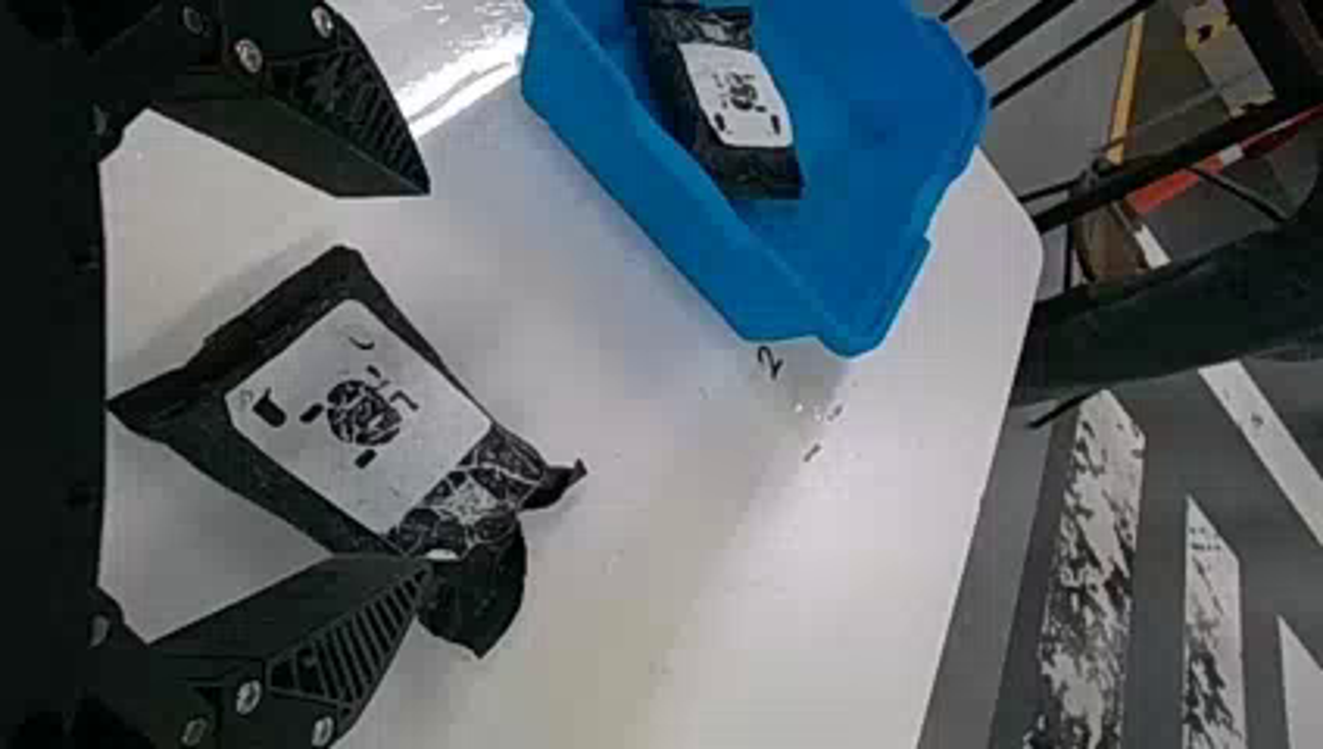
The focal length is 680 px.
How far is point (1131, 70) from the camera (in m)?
4.12
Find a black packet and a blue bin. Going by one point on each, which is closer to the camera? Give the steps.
Black packet: at (319, 413), depth ≈ 21.6 cm
Blue bin: at (769, 269), depth ≈ 31.0 cm
Comparison: 21.6 < 31.0
Closer to the camera: black packet
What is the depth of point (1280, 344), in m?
1.14
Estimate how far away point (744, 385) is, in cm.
37.3
